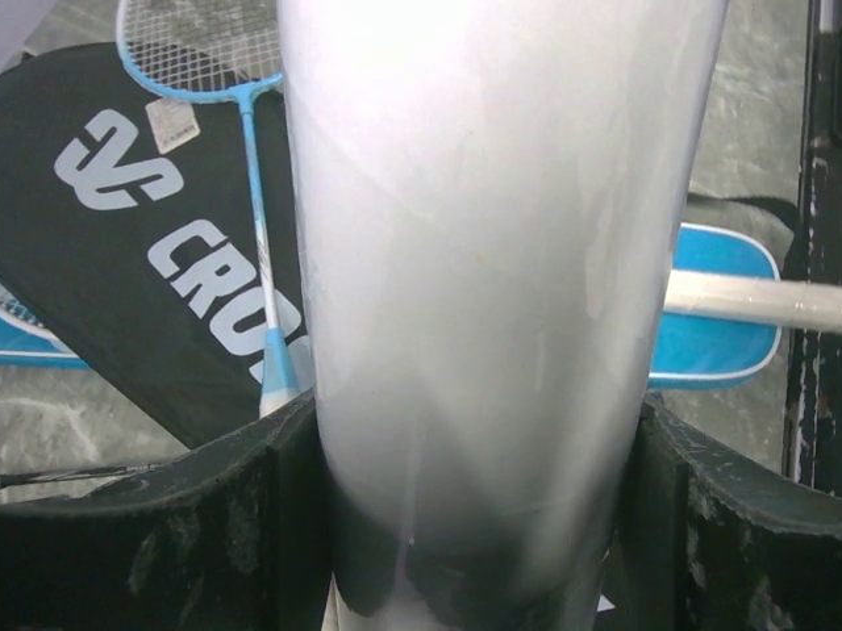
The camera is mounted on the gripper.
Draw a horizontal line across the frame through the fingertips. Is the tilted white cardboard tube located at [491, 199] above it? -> Yes.
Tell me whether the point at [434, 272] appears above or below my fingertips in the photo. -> Above.
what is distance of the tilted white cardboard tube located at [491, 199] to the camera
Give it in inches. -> 2.6 inches.
